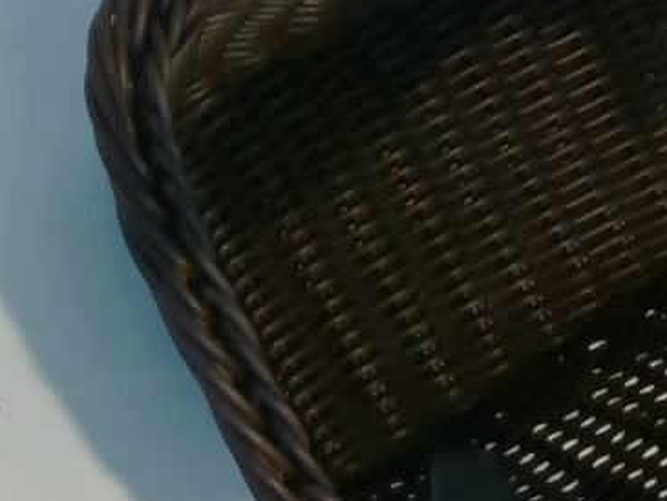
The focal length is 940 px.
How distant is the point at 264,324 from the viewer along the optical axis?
6.86 inches

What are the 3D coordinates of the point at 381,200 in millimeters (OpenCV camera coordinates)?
(9, -10, 178)

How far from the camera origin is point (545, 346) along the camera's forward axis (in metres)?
0.187

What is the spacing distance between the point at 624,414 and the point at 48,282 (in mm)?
107

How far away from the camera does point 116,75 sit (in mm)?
125

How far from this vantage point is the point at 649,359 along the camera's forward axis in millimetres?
182

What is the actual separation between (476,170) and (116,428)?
0.083 meters

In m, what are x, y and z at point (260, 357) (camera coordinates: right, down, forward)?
(-0.010, 0.015, 0.137)

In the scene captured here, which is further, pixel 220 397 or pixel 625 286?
pixel 625 286

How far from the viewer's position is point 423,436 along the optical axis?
0.598 feet

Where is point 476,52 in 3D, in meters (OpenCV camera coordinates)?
(0.027, -0.038, 0.180)

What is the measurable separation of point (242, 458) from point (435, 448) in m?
0.056

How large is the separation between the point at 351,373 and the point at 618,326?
0.054 metres

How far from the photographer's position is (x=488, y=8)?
0.180 meters

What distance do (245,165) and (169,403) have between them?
0.047 meters

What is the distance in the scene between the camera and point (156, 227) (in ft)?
0.424

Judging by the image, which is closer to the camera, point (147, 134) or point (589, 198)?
point (147, 134)

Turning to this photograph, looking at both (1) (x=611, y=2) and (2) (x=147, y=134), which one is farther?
(1) (x=611, y=2)

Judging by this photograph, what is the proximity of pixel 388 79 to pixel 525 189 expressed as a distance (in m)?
0.035

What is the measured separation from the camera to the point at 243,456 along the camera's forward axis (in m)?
0.136

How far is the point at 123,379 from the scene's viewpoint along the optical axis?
6.91 inches
